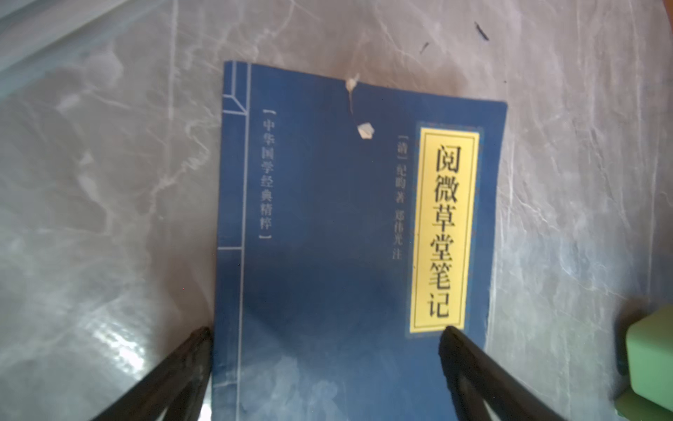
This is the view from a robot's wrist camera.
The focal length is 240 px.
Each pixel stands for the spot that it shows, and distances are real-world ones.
pixel <117, 206> to pixel <564, 335> dist	288 mm
pixel <397, 176> z-depth	108 mm
far object pixel <503, 221> vs pixel <208, 105>	Pixel <503, 221>
camera range to pixel <564, 335>	179 mm
